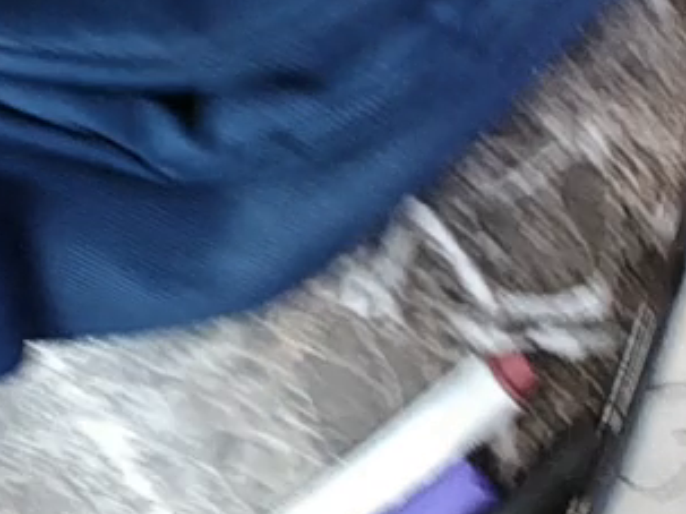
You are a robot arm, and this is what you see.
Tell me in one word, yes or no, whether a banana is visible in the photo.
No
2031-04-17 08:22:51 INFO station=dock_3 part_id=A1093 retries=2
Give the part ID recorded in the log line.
A1093
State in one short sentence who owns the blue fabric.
I can't tell who owns the blue fabric from a photo.
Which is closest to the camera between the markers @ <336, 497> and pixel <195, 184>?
That's pixel <195, 184>.
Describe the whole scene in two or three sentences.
Dark blue fabric fills the upper left, lying against a blurry, streaky grey and brown surface. Near the bottom is a white, tube-shaped object with a red end, next to something purple. A dark edge and a pale surface run along the right side.
